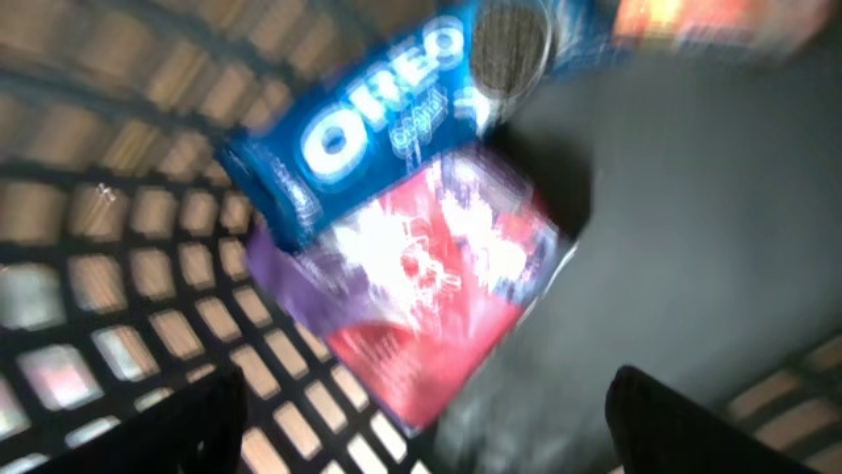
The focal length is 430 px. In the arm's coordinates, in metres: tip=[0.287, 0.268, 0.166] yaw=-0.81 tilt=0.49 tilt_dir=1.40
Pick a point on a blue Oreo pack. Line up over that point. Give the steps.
Blue Oreo pack: pixel (361, 131)
Spot straight below the gripper: (491, 300)
Offset right in the image ≈ -0.057 m
Offset up in the image ≈ 0.074 m
Image right, in the arm's axes = (cos(yaw), sin(yaw)) = (cos(-0.81), sin(-0.81)) = (0.689, -0.724)
Image up, in the arm's axes = (-sin(yaw), cos(yaw)) = (0.724, 0.689)
Move = offset right × image right + offset up × image up = -0.057 × (0.689, -0.724) + 0.074 × (0.724, 0.689) = (0.014, 0.092) m
New position = tip + move = (0.287, 0.268) + (0.014, 0.092) = (0.301, 0.360) m
Distance to move = √(0.014² + 0.092²) = 0.093 m
Lined up to begin with (within 0.02 m)? 0.093 ≥ 0.02, so no
